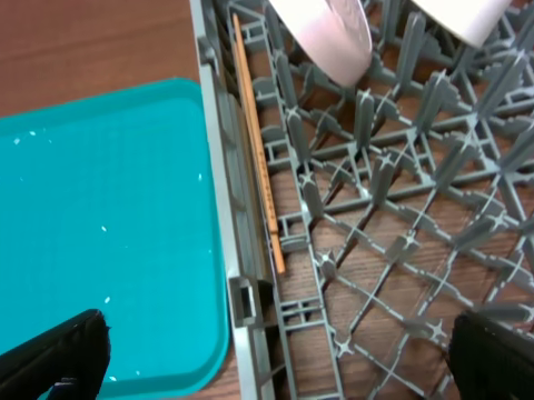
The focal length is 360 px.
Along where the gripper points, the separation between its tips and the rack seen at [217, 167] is 15.7cm.
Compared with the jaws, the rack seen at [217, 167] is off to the left.
